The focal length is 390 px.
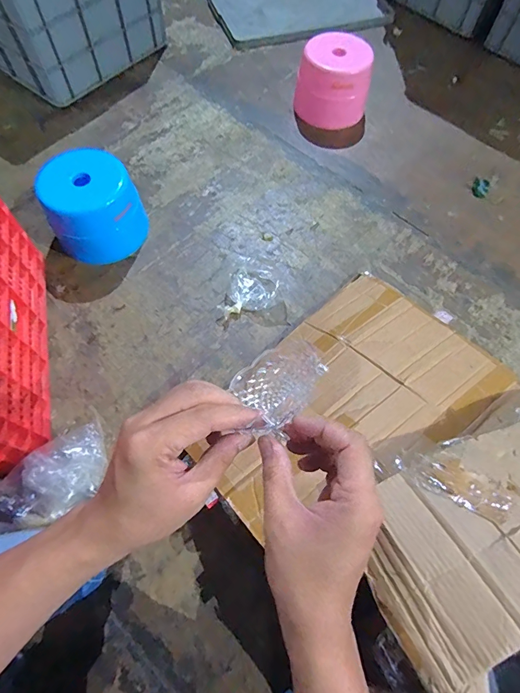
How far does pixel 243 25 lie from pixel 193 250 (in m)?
1.151

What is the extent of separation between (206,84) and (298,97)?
1.245 ft

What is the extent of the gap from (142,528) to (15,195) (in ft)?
4.202

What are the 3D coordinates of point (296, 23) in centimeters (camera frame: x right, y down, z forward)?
(15.4, -135.2, 162.2)

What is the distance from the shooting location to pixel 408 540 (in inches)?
20.69

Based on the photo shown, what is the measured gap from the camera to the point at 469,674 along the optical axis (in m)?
0.431

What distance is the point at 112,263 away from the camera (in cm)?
108.7

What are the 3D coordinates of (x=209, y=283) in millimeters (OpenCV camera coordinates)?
(-140, -173, 1062)

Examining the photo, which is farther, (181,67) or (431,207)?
(181,67)

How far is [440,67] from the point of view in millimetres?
1485

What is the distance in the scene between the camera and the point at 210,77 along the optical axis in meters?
1.462

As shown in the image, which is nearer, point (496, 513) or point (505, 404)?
point (496, 513)

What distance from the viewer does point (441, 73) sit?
4.823ft

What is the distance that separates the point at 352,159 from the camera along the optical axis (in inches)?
50.51

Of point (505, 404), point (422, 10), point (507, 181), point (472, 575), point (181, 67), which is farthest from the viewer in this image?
point (422, 10)

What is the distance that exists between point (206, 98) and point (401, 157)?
0.721 meters

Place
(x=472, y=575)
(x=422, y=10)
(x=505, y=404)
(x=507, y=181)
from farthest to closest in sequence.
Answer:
(x=422, y=10), (x=507, y=181), (x=505, y=404), (x=472, y=575)

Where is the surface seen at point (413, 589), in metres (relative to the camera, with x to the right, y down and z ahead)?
(0.195, 0.308, 0.490)

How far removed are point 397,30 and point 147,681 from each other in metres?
2.220

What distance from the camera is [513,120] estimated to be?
1365 mm

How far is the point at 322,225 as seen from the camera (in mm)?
1156

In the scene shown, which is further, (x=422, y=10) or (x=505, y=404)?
(x=422, y=10)

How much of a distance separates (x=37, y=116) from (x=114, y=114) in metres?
0.262
